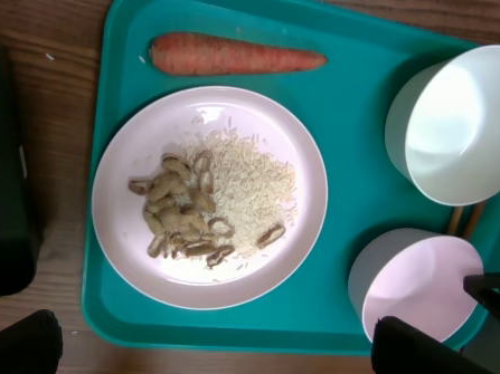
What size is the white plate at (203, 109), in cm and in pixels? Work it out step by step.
Actual span ≈ 18.5 cm
Opposite edges: (92, 197), (326, 197)
Span in pixels = 326 − 92 = 234 px
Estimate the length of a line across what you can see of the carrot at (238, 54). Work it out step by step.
Actual span ≈ 12.3 cm
Opposite edges: (151, 54), (320, 54)
Span in pixels = 320 − 151 = 169 px
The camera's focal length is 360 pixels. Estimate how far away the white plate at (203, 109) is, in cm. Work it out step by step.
Distance from the camera = focal length × actual span ÷ span in pixels = 360 × 18.5 ÷ 234 = 28.5 cm
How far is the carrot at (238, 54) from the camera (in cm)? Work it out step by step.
Distance from the camera = focal length × actual span ÷ span in pixels = 360 × 12.3 ÷ 169 = 26.2 cm
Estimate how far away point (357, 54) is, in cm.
28.5
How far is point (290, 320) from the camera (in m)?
0.36
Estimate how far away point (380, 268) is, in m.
0.30
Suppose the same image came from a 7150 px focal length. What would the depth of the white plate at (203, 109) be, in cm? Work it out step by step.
Distance from the camera = focal length × actual span ÷ span in pixels = 7150 × 18.5 ÷ 234 = 565.3 cm
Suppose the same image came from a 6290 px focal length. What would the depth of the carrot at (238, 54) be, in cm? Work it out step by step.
Distance from the camera = focal length × actual span ÷ span in pixels = 6290 × 12.3 ÷ 169 = 457.8 cm
